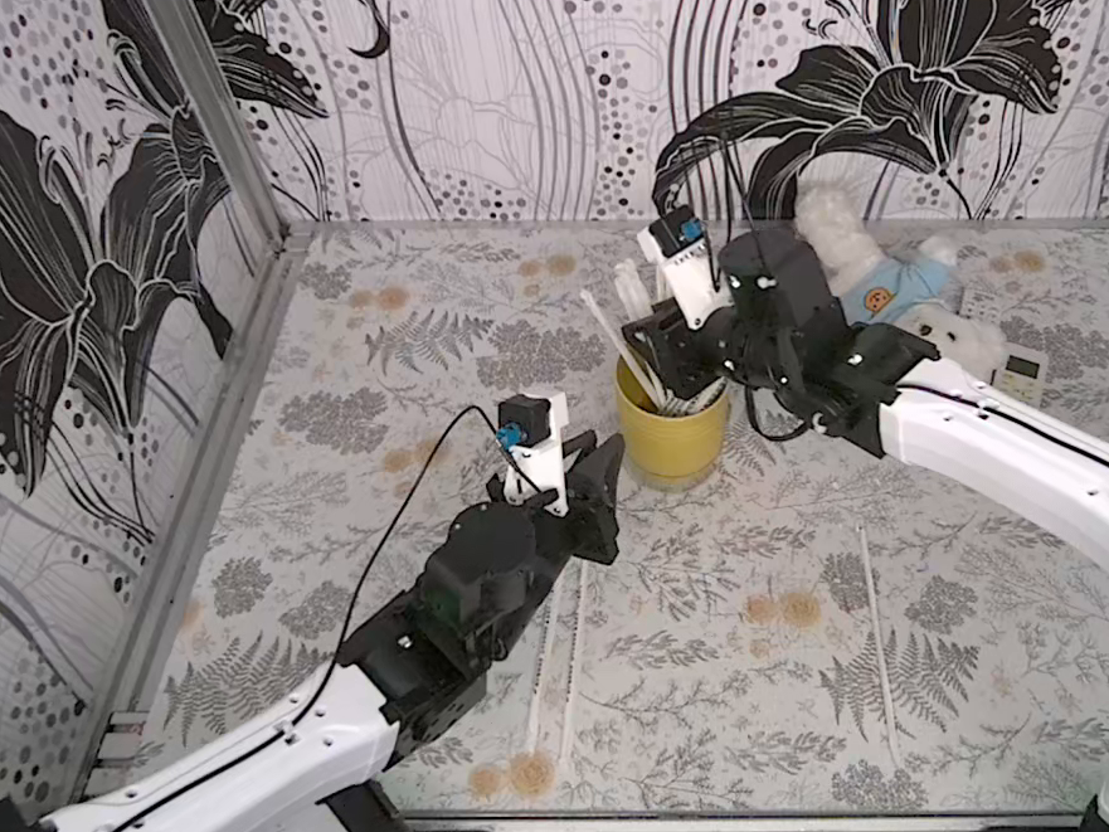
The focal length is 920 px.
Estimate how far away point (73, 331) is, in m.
0.864
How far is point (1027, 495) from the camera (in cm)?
53.5
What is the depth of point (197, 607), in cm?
91.8
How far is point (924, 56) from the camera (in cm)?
108.8
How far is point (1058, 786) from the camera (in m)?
0.798
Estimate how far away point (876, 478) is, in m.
1.000
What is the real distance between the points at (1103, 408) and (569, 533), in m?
0.681
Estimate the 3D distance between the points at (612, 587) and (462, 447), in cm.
23.9
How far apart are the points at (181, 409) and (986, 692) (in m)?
0.915
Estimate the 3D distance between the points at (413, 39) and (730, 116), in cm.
39.0
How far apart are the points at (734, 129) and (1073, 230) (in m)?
0.485
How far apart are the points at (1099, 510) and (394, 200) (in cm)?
99.3
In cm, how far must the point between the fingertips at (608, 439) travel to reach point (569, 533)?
11.2
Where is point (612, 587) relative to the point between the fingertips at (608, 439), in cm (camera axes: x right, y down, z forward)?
-0.4, 16.6, 13.2
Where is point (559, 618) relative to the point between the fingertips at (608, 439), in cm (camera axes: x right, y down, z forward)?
-5.5, 19.0, 11.0
